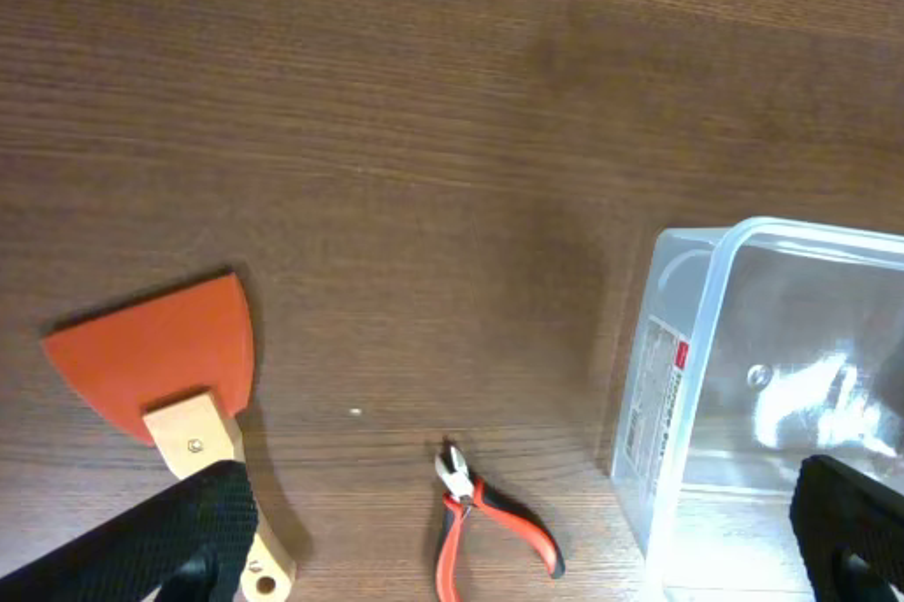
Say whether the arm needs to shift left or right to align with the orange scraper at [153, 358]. Left
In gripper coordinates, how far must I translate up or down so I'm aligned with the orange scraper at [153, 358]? Down 8.8 centimetres
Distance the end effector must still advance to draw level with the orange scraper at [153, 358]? 17.3 centimetres
